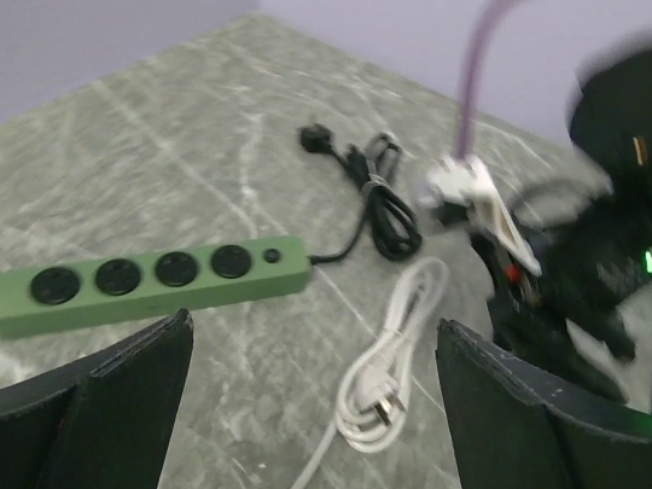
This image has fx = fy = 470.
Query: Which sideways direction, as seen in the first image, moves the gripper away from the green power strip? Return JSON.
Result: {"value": "right"}
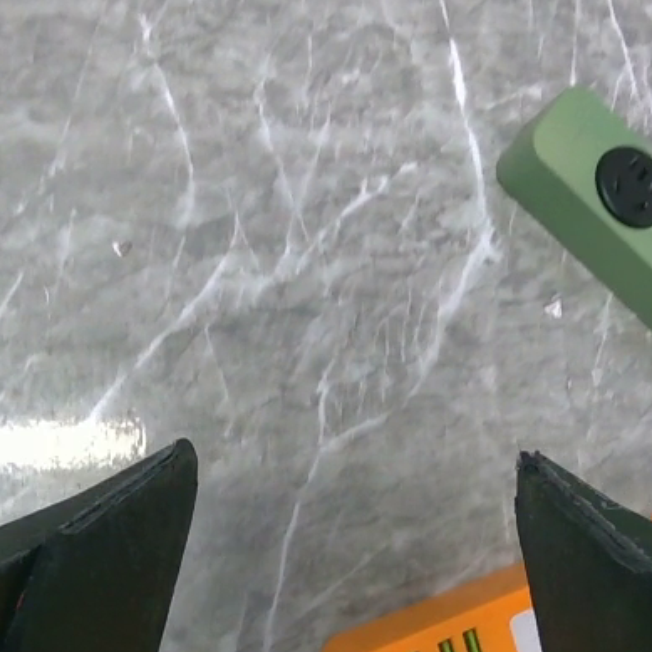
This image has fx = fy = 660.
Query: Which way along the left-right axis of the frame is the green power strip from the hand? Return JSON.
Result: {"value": "right"}
